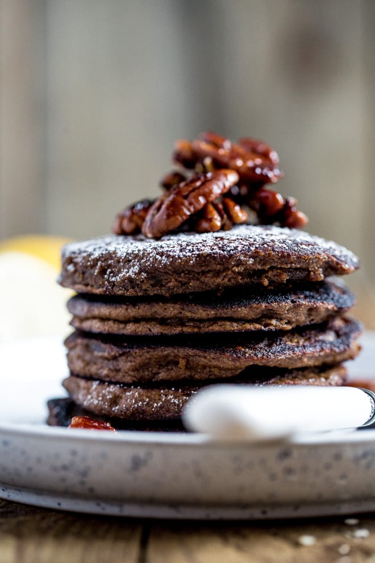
Judging by eye, the caramelized pecan topping at column 213, row 191 is 0.37 m from the camera.
The distance from the camera to the stack of pancakes comes out to 0.34 m.
The scene depth at the gingerbread pancake at column 200, row 261 is 0.34 m.
At its longest, the bottom pancake at column 180, row 393 measures roughly 0.09 m.
